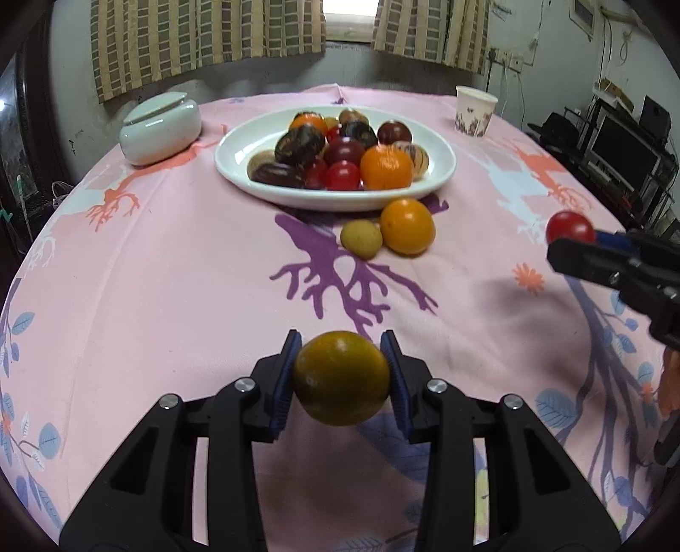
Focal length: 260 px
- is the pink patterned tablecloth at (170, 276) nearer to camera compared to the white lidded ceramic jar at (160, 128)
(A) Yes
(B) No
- A
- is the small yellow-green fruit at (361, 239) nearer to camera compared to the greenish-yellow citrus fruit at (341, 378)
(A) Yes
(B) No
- B
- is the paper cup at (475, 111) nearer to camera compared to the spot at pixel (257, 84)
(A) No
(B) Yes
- B
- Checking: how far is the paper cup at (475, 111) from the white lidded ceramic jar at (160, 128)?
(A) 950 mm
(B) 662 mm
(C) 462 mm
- C
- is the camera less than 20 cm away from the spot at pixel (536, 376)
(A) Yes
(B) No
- A
